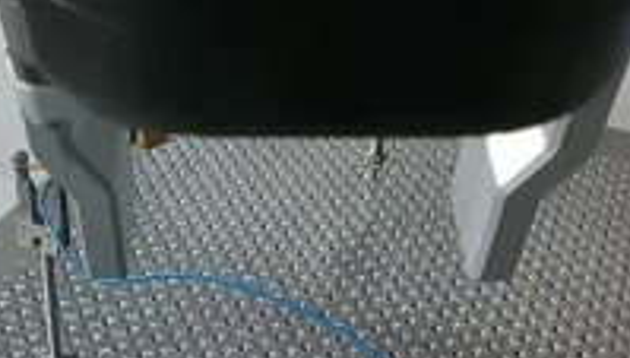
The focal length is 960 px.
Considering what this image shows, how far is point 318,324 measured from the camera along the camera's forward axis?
70.8cm

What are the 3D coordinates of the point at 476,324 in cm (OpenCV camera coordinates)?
(11.9, 10.8, 72.4)

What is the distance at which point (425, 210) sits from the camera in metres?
0.842

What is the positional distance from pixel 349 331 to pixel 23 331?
9.23 inches

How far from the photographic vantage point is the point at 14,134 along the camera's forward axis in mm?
1924

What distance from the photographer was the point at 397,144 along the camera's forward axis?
92.9cm

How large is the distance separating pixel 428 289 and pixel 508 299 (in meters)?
0.059

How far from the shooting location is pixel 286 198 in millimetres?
840

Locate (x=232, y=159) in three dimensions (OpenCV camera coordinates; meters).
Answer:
(-0.076, -0.018, 0.884)

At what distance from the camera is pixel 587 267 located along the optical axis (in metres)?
0.790

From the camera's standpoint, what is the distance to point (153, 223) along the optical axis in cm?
79.4

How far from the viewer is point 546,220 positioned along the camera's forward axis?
2.769ft

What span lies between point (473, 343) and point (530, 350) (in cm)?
4.0

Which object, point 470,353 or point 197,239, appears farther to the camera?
point 197,239

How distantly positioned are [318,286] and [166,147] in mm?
232

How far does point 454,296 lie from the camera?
0.750m

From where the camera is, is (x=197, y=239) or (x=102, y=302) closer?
(x=102, y=302)

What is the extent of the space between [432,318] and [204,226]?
0.202m

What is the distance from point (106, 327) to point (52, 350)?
5.2cm

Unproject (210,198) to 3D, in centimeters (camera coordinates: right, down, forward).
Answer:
(-9.1, 1.6, 83.0)
